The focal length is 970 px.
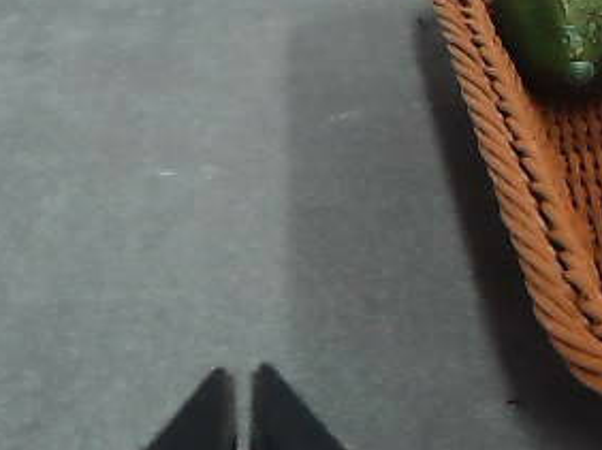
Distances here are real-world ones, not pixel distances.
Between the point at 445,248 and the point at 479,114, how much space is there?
2.21 inches

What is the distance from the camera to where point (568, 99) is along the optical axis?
37.0 centimetres

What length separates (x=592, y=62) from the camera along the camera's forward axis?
1.158ft

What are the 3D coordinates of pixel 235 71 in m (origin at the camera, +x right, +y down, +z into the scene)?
(-0.030, -0.071, 0.439)

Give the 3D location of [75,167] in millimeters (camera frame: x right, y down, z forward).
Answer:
(-89, -23, 379)

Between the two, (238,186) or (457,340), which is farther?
(238,186)

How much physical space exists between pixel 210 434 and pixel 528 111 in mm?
239

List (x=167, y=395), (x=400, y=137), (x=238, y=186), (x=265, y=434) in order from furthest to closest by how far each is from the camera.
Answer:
1. (x=400, y=137)
2. (x=238, y=186)
3. (x=167, y=395)
4. (x=265, y=434)

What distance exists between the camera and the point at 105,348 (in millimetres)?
297

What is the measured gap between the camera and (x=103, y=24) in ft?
1.596

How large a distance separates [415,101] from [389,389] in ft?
0.542

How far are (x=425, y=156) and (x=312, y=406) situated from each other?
0.133 m

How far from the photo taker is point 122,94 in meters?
0.425

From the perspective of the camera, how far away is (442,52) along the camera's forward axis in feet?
1.459

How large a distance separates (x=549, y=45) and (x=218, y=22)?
0.186 meters

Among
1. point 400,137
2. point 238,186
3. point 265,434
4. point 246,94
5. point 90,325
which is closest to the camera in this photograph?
point 265,434

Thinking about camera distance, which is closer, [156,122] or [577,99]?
[577,99]

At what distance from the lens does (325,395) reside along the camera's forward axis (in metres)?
0.279

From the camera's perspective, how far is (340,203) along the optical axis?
13.89 inches

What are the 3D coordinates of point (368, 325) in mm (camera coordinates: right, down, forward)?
(20, 31, 302)

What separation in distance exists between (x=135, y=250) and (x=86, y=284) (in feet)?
0.073

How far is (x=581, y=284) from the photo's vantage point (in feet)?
0.733

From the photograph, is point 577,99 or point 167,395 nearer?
point 167,395
